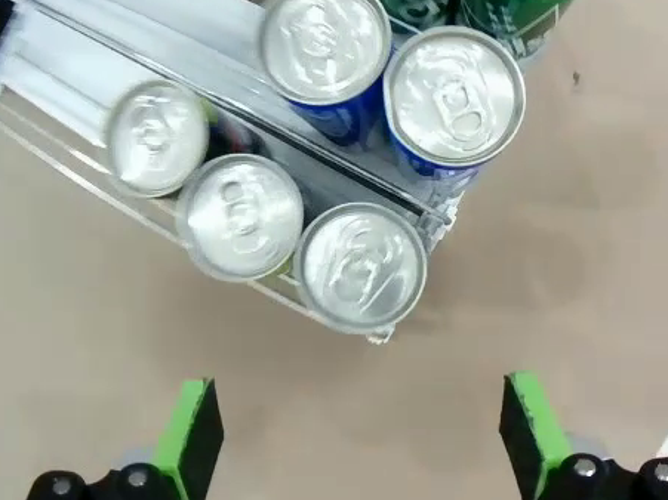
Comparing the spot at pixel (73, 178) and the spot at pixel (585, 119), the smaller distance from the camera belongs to the spot at pixel (585, 119).
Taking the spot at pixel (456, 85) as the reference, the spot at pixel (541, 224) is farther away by 5 in.
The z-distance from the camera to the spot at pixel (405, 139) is 7 in.
